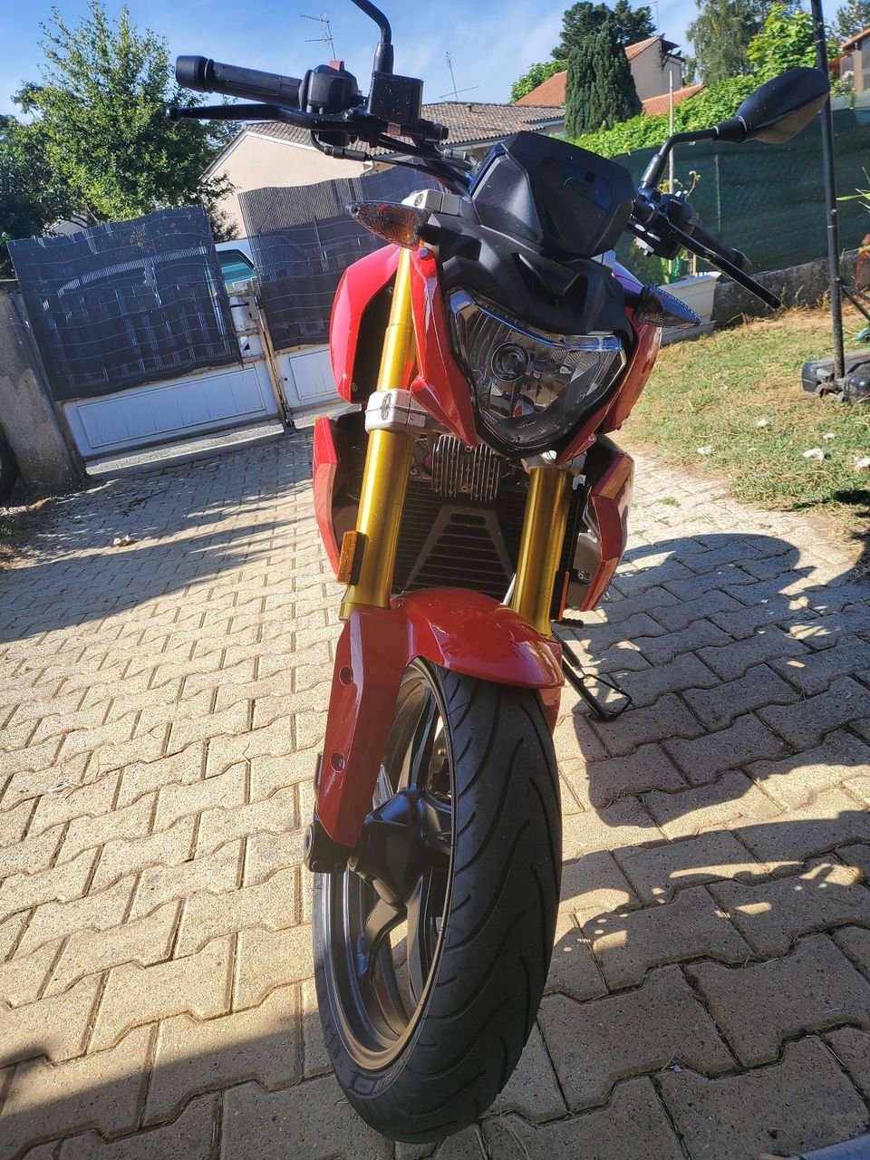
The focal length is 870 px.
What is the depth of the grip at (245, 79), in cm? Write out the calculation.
Edges: (175, 68), (299, 97)
Real size ≈ 15.4 cm
Size in the image = √((299 - 175)² + (97 - 68)²) = 127 px
Depth = focal length · real size / size in the image = 870 · 15.4 / 127 = 105.5 cm
